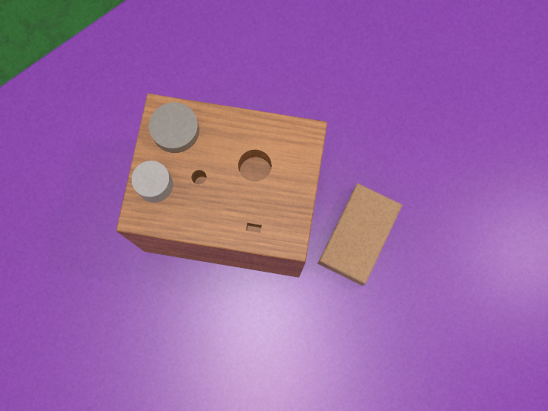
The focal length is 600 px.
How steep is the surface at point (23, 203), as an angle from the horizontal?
~0 degrees
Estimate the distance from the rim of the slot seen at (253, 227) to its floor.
~0.8 centimetres
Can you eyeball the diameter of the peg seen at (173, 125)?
~2.5 centimetres
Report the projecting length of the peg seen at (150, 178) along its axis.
~1.2 centimetres
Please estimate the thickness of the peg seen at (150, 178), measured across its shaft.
~1.9 centimetres
